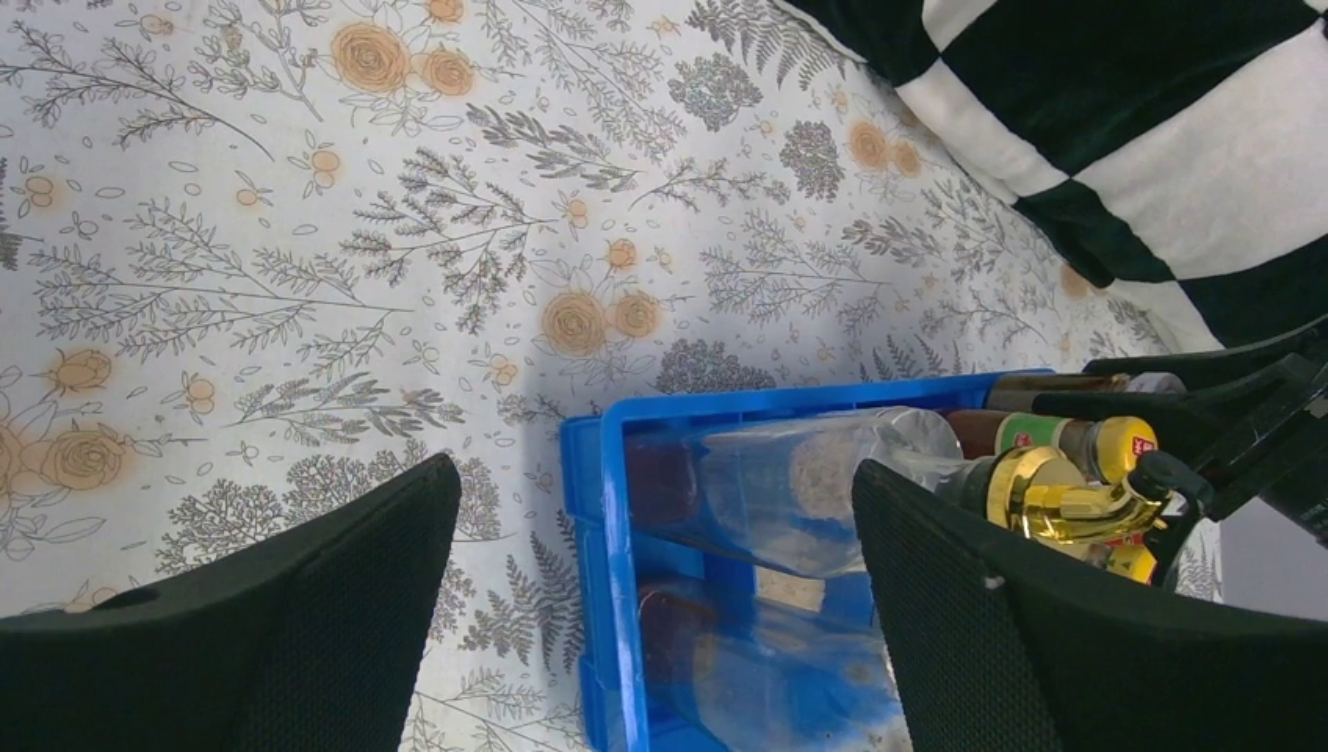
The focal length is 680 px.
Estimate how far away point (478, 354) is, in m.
0.376
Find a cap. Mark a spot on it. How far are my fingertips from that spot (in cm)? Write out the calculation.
Where the fingertips would meet: at (657, 468), depth ≈ 14.9 cm
Cap: at (1126, 437), depth ≈ 31.3 cm
Ahead = object depth − fingertip depth = 31.3 − 14.9 = 16.4 cm
Right of the fingertips ≈ 21.8 cm
Down from the fingertips ≈ 0.7 cm
Straight-line distance = √(ahead² + right² + down²) = √(16.4² + 21.8² + 0.7²) = 27.3 cm
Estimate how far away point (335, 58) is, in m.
0.357
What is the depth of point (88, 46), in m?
0.309
